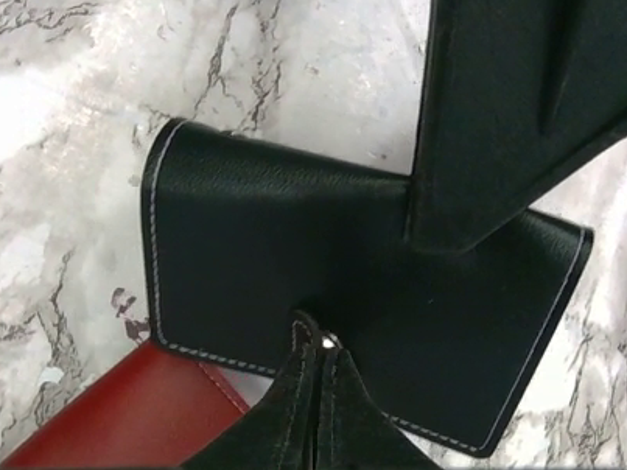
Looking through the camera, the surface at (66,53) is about 23.1 cm away.
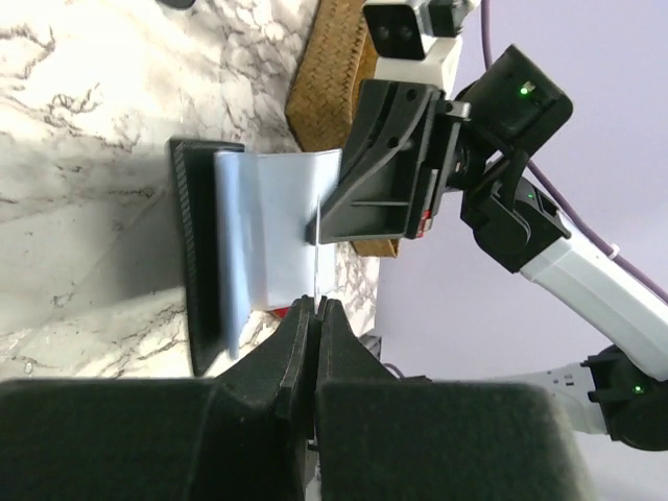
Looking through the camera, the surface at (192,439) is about 3.1 cm away.
